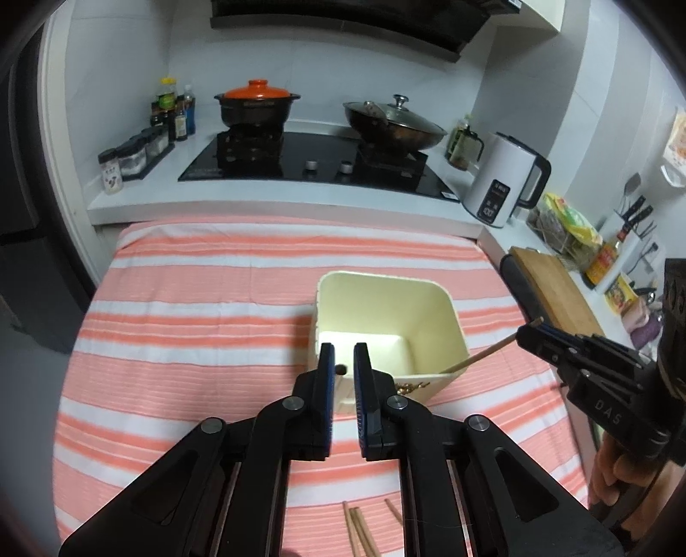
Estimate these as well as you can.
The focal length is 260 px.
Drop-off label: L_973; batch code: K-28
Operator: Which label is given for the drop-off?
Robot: The drop-off label is L_973.
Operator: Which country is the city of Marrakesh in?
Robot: Marrakesh is in Morocco.
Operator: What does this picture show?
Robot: It shows a kitchen where dark gripper jaws reach toward an open container on a cloth-covered surface, with cookware on a stove behind it and another gripper holding a thin stick at the right.
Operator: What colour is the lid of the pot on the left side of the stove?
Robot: The lid is orange.
Operator: Would you say the point at (129, 160) sits under 20 centimetres away from the camera? (yes/no)
Robot: No
Operator: Is the point at (354, 196) more in the foreground than the point at (247, 381)? (yes/no)
Robot: No
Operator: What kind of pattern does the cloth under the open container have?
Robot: The cloth has a pattern of stripes.
